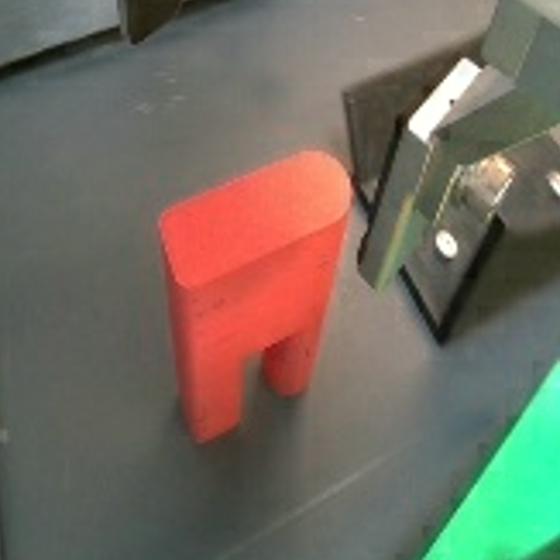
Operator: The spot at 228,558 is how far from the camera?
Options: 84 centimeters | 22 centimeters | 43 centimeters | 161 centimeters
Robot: 22 centimeters
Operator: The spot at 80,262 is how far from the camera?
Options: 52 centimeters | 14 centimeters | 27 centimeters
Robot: 27 centimeters
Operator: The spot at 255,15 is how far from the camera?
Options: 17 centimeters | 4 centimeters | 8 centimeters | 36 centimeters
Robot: 36 centimeters
